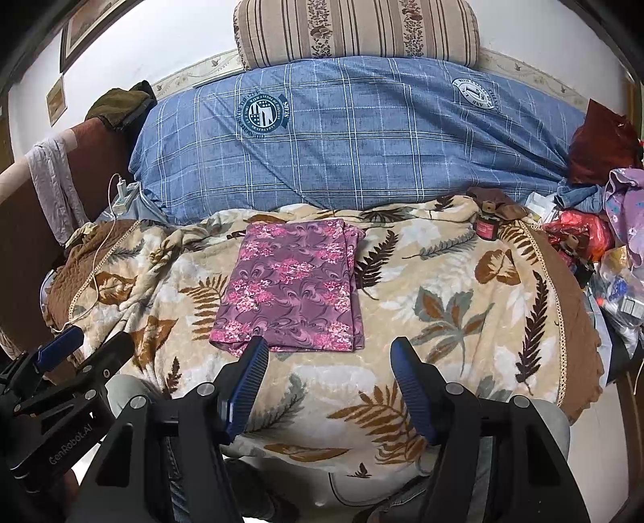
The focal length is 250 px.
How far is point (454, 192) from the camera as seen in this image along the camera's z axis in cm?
54.1

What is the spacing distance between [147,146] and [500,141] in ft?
3.482

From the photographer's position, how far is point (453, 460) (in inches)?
1.84

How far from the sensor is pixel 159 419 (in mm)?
61

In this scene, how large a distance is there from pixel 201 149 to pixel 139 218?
0.927 ft

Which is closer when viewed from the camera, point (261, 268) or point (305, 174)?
point (261, 268)

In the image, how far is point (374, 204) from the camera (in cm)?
59.5

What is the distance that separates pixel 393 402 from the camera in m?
0.287

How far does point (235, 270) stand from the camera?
0.409m

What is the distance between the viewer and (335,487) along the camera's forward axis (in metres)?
0.478

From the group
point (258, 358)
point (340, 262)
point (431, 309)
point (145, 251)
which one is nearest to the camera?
point (258, 358)

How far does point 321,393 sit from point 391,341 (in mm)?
123

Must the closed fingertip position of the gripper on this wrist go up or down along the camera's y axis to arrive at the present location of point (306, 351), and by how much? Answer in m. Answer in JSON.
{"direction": "down", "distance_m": 0.073}

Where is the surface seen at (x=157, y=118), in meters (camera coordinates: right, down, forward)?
(-0.556, -0.518, 0.552)

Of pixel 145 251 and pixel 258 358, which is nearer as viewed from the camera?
pixel 258 358

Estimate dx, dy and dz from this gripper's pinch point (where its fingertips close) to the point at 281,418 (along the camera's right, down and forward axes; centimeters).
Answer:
(-6.1, 15.6, 16.3)

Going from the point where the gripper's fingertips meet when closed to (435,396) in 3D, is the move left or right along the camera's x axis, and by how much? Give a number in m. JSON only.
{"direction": "right", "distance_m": 0.039}

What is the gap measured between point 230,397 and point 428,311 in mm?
346

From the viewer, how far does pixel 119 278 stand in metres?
0.452

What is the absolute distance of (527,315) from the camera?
31.8 centimetres

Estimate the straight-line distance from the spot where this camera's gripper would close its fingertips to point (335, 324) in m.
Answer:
0.219

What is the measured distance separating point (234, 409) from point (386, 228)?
0.532 meters

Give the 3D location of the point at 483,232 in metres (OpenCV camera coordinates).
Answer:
(0.369, -0.100, 0.495)

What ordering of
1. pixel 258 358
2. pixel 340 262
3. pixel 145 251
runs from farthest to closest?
pixel 145 251 → pixel 340 262 → pixel 258 358

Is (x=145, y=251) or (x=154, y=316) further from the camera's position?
(x=145, y=251)

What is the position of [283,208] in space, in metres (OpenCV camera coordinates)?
(-0.110, -0.173, 0.623)

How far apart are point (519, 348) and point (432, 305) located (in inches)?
6.64
